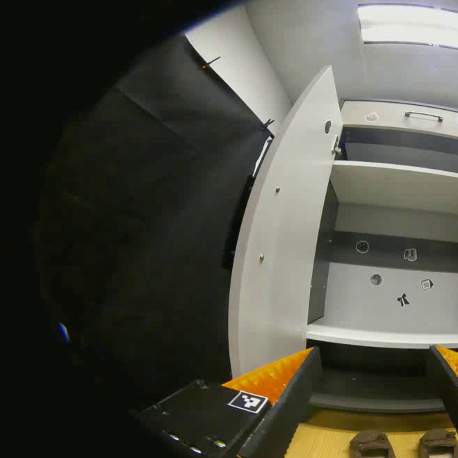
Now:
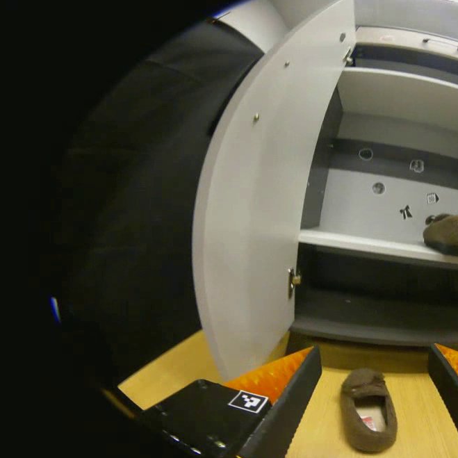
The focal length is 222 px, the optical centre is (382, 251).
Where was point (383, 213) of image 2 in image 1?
[382, 303]
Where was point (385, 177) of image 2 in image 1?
[381, 268]
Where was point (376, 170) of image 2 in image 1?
[372, 262]
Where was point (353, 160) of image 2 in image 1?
[351, 254]
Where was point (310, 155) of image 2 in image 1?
[310, 259]
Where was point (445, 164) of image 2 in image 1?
[436, 247]
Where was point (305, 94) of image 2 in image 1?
[299, 207]
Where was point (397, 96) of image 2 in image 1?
[385, 187]
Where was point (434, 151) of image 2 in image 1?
[424, 235]
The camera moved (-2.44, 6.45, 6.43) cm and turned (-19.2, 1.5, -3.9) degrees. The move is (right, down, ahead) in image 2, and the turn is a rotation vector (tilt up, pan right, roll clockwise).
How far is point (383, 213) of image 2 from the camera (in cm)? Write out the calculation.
Match in image 1: (382, 303)
Lens distortion: too large to triangulate
Estimated depth ≈ 66.8 cm
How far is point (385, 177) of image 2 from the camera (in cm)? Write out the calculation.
Match in image 1: (381, 268)
Lens distortion: too large to triangulate
Estimated depth ≈ 63.3 cm
